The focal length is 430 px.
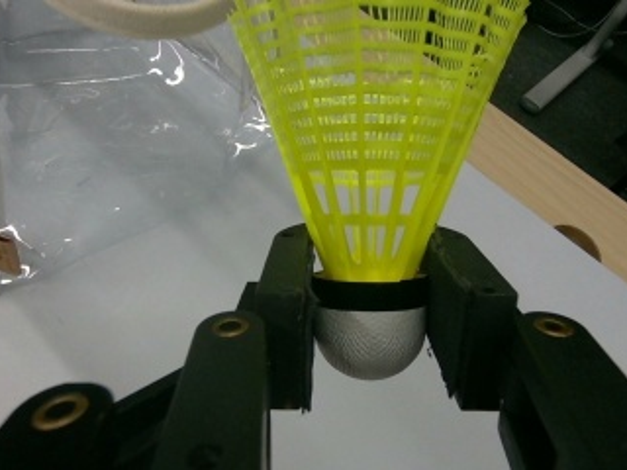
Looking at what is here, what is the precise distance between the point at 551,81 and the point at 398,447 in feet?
4.568

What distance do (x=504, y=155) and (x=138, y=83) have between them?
324 millimetres

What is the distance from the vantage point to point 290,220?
31.1 centimetres

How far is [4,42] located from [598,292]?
50.5cm

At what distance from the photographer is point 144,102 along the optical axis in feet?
1.141

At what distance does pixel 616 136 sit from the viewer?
4.048ft

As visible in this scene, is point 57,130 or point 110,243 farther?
point 57,130

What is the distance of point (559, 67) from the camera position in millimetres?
1322

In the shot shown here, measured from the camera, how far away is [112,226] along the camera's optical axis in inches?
11.70

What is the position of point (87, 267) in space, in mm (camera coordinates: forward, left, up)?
(283, 147, -21)

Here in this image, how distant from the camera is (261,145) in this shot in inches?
13.30

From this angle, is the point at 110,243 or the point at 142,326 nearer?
the point at 142,326

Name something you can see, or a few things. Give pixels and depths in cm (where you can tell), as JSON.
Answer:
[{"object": "shuttlecock", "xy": [373, 147]}, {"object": "bag", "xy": [65, 138], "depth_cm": 32.6}]

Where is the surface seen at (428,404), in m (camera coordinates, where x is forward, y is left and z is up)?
(0.258, -0.070, -0.104)

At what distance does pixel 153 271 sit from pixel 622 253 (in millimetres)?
366

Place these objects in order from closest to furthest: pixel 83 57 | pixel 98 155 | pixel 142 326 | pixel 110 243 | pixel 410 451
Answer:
pixel 410 451, pixel 142 326, pixel 110 243, pixel 98 155, pixel 83 57

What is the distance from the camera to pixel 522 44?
1393 mm

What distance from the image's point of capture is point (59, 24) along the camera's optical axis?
0.378m
